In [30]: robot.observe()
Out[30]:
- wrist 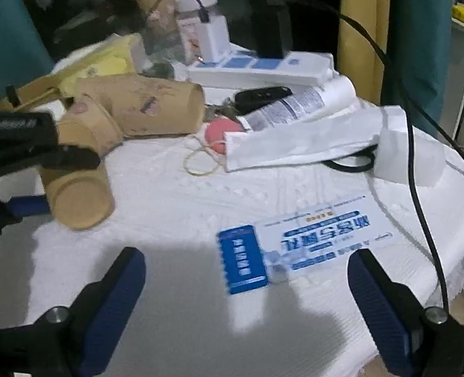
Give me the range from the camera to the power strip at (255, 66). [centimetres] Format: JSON {"estimate_cm": 37.4}
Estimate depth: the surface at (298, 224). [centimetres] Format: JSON {"estimate_cm": 22.6}
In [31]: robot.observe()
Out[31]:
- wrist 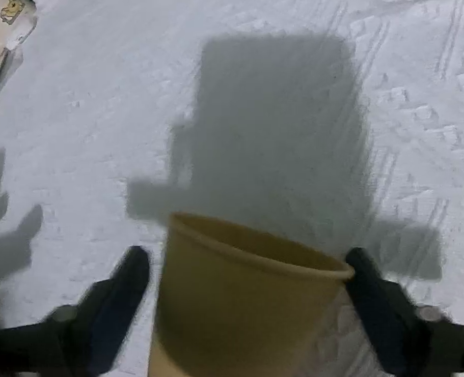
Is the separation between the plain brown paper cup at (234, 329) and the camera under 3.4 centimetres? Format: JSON {"estimate": false}
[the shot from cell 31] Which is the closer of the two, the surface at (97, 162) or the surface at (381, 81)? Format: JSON {"estimate": "surface at (381, 81)"}
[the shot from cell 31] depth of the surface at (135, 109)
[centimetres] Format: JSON {"estimate_cm": 21.2}
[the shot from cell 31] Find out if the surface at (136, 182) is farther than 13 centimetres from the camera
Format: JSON {"estimate": true}
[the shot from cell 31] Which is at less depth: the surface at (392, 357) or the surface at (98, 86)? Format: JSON {"estimate": "surface at (392, 357)"}
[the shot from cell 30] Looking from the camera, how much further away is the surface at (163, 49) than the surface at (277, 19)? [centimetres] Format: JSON {"estimate_cm": 14.2}
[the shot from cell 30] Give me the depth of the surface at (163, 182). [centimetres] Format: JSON {"estimate_cm": 28.8}
